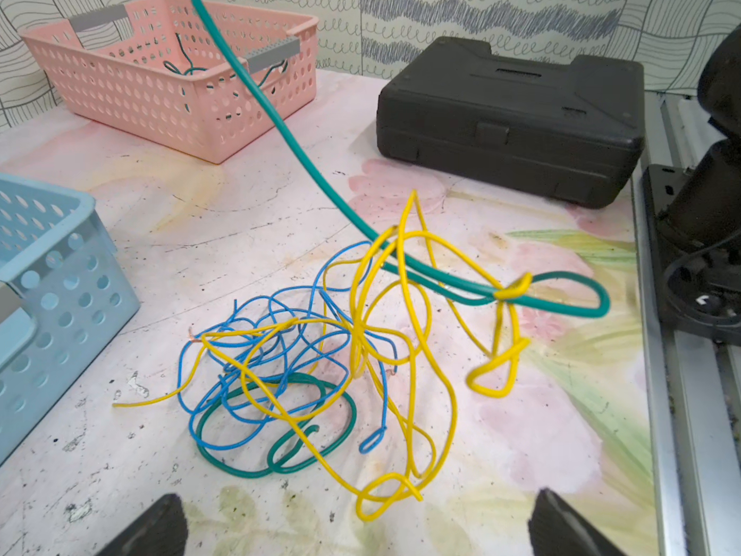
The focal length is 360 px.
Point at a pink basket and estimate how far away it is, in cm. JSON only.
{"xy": [200, 114], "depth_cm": 34.0}
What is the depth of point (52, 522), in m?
0.18
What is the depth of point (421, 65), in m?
0.38
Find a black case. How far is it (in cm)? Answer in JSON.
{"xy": [536, 127], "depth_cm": 30.1}
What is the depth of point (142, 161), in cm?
39.1
